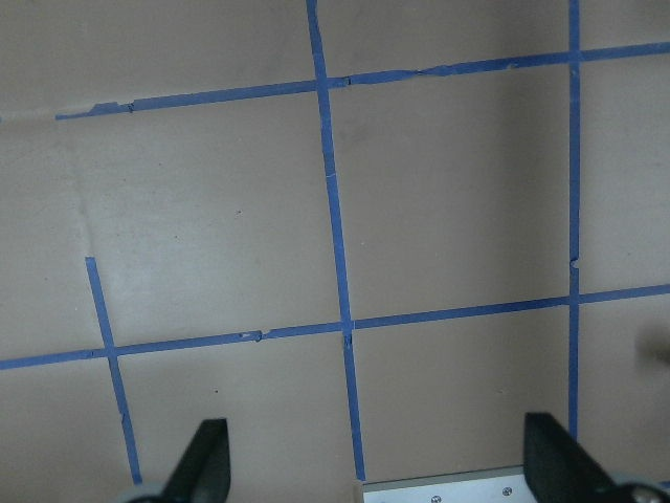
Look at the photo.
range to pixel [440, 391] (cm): 52.8
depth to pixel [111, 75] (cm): 44.9
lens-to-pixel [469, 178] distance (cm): 47.9
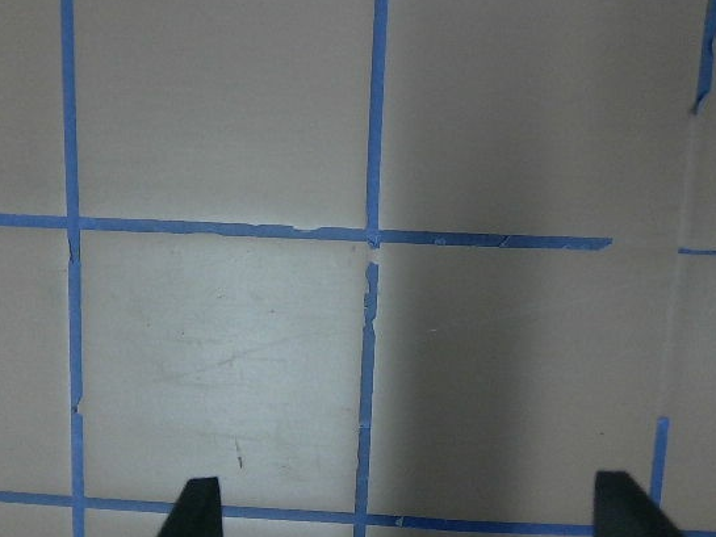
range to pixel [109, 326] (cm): 49.9
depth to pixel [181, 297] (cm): 49.4
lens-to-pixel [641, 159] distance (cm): 46.8
